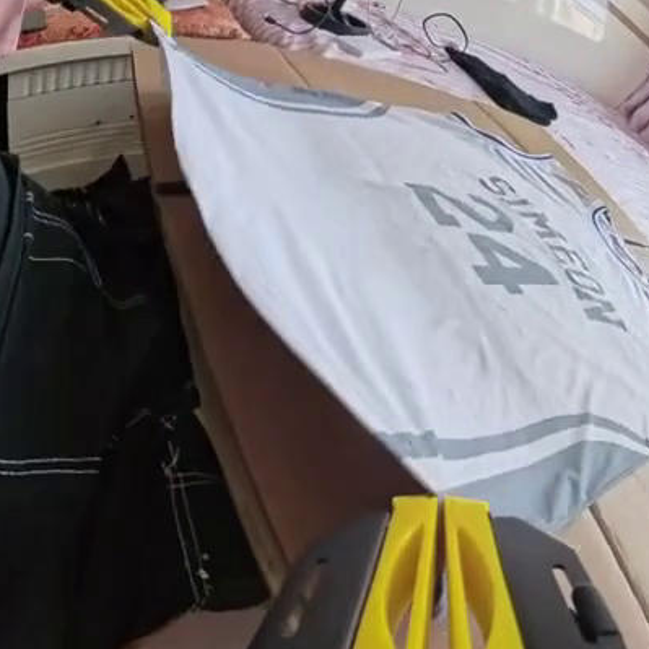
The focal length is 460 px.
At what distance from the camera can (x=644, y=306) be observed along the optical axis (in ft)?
2.224

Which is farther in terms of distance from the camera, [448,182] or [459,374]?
[448,182]

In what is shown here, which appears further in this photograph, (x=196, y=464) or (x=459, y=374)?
(x=459, y=374)

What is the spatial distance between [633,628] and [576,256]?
0.568 m

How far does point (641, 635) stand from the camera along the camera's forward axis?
10.14 inches

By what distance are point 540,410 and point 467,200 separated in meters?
0.350

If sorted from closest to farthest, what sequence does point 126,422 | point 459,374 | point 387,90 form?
point 126,422 → point 459,374 → point 387,90

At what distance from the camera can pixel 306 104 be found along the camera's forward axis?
0.687 meters

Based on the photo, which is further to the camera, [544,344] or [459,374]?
[544,344]

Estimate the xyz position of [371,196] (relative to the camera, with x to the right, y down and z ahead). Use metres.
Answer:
(0.049, -0.152, 0.553)

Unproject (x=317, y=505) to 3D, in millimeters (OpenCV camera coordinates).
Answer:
(-7, 115, 286)

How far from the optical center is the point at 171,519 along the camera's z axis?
0.288 metres

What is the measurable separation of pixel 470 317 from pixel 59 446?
1.211 ft

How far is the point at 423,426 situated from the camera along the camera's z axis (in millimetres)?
342

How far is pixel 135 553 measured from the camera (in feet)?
0.885

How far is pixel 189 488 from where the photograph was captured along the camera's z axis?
0.973ft

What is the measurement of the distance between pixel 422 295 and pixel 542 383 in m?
0.148

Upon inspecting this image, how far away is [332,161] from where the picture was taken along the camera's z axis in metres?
0.584

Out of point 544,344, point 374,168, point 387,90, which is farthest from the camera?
point 387,90

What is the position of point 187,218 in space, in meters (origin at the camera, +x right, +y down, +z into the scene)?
(-0.134, -0.108, 0.463)

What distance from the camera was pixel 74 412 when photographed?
27.7 cm

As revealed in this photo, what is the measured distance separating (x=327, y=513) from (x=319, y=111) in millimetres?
591

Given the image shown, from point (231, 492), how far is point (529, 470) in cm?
23.8
